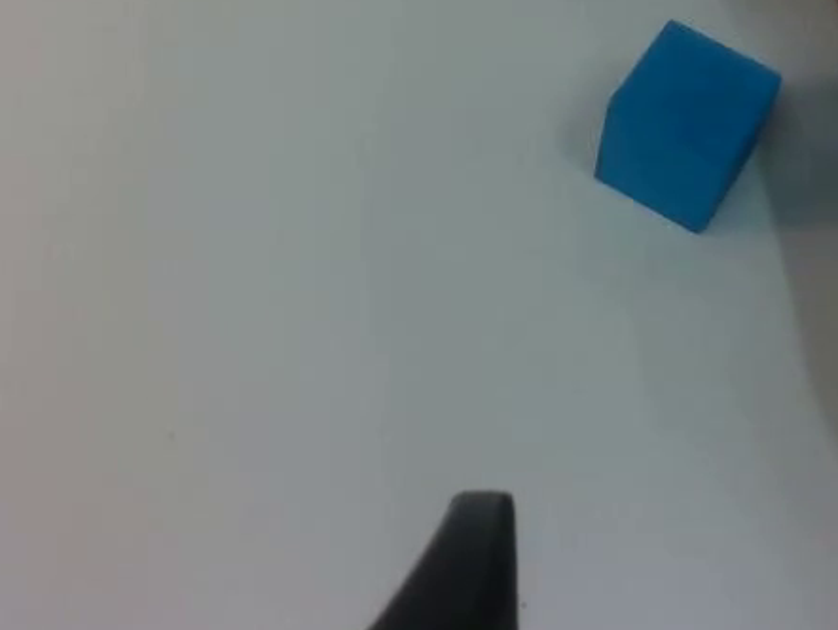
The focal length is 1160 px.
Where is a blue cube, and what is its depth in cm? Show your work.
Position in the image: (691, 107)
Edge pixels: (639, 202), (723, 47)
Apparent size = √((723 - 639)² + (202 - 47)²) = 176 px
Real size ≈ 6.6 cm
Depth = focal length × real size / apparent size = 1160 × 6.6 / 176 = 43.5 cm
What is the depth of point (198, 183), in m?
0.45
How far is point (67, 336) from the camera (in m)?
0.41
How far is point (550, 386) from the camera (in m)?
0.41
